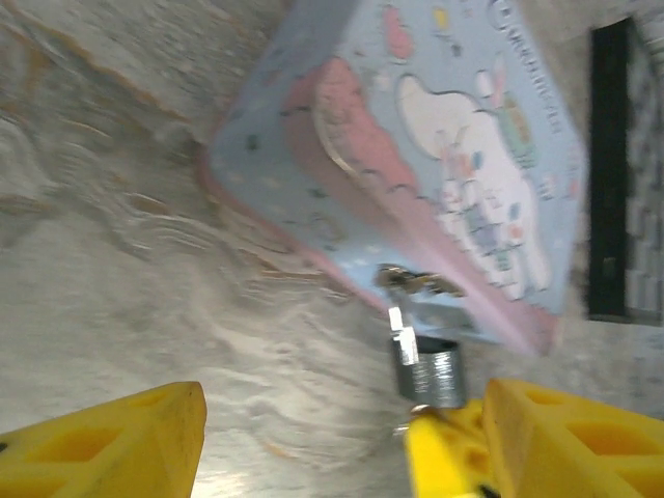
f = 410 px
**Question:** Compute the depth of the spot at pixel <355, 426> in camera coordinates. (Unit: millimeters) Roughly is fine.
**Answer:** 210

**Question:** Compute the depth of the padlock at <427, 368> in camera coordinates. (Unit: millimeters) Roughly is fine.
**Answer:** 171

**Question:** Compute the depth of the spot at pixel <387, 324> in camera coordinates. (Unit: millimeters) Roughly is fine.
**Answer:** 229

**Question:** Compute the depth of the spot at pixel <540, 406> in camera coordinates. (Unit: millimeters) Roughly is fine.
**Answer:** 75

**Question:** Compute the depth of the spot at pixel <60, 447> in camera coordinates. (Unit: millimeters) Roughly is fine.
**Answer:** 68

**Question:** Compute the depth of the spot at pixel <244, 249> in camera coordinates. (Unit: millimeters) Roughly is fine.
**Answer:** 170

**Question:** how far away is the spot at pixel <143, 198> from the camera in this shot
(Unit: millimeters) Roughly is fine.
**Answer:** 144

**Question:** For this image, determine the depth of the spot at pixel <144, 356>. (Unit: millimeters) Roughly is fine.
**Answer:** 143

